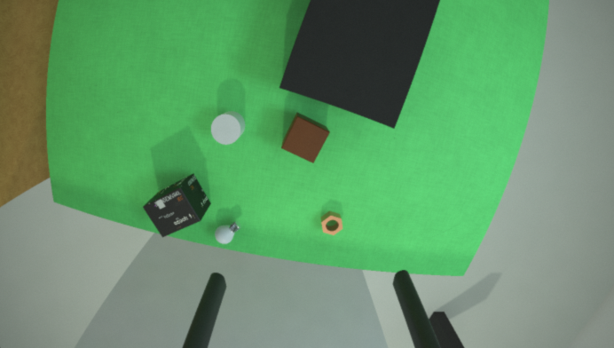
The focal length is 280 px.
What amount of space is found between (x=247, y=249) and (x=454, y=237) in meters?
0.312

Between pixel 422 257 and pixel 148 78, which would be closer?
pixel 148 78

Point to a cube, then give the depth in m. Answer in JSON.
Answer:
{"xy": [305, 138], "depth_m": 0.285}

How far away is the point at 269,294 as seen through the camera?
733mm

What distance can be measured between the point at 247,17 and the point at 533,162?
1.611 m

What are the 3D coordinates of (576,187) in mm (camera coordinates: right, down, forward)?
(1842, 79, 1264)

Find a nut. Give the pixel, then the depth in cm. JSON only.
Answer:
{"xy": [331, 228], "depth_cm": 35.7}

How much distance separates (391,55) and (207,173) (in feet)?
0.820

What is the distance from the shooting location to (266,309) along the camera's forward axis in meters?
0.675

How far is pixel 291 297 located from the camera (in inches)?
29.10

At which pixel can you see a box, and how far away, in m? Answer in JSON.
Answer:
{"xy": [362, 40], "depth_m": 0.231}

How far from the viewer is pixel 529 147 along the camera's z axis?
1.154 m

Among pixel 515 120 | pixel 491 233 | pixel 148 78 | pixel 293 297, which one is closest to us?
pixel 148 78

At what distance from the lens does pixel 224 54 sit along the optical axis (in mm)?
286

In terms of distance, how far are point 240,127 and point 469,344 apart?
2.459 m

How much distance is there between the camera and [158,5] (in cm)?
25.8

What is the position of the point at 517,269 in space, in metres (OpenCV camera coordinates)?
(1.447, 0.647, 1.444)

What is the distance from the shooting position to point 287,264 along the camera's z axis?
0.883 metres

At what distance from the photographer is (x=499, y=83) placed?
12.04 inches

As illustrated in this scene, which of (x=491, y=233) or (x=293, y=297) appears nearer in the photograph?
(x=293, y=297)

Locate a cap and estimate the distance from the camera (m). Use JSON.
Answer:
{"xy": [228, 127], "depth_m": 0.285}

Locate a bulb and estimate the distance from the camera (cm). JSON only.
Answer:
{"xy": [226, 232], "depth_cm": 33.7}
